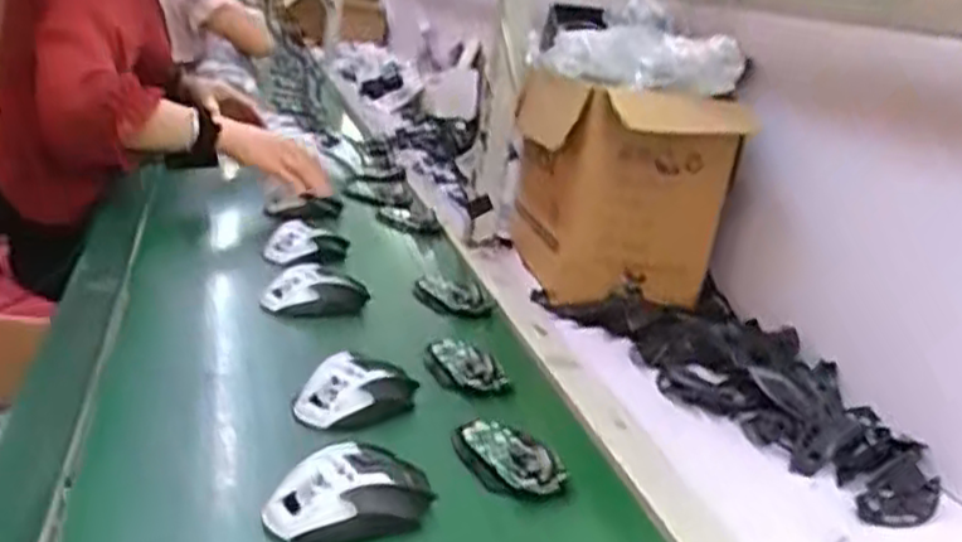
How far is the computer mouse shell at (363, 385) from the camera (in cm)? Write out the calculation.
Edges: (299, 390), (416, 390)
Actual size ≈ 9.8 cm
Apparent size = 416 - 299 = 117 px
Focal length ≈ 910 px
Distance from the camera = focal length × actual size / apparent size = 910 × 9.8 / 117 = 76.2 cm
